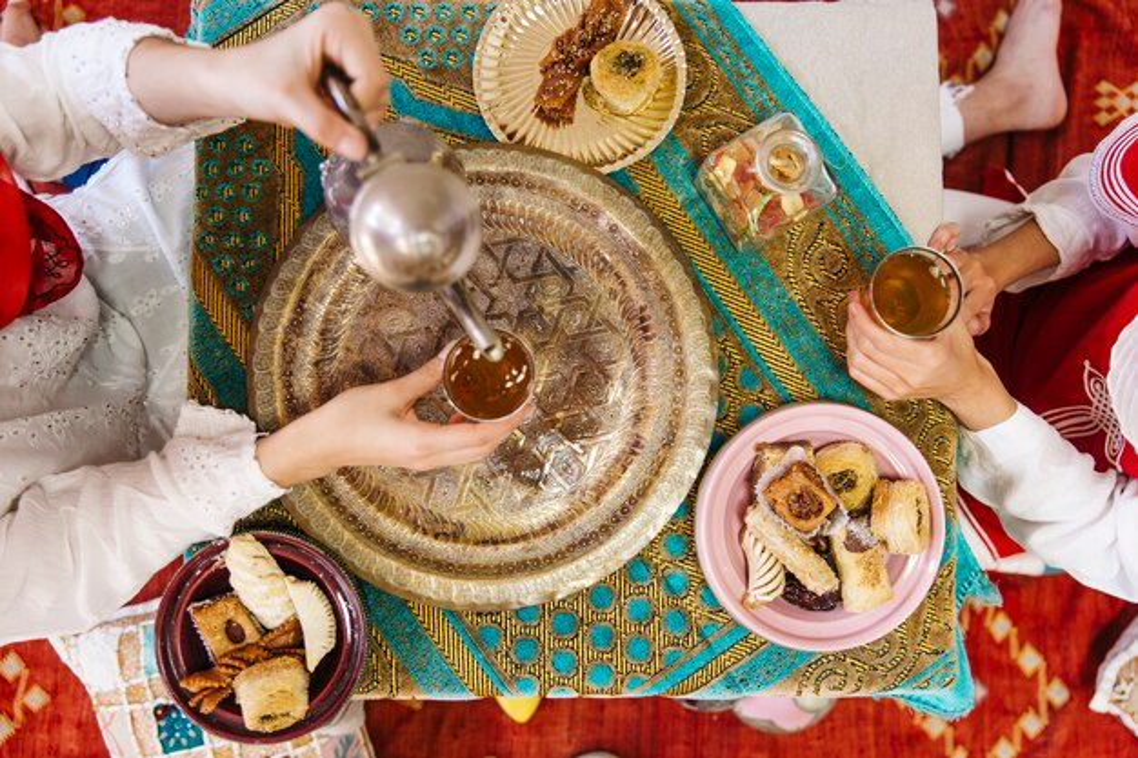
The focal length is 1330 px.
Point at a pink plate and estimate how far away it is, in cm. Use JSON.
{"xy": [735, 504], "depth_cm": 116.1}
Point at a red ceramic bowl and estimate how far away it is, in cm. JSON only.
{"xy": [197, 658], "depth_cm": 110.1}
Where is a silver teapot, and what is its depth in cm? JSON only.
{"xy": [406, 213], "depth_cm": 86.7}
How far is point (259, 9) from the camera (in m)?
1.162
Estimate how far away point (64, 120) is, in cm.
109.0
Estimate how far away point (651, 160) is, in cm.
118.7
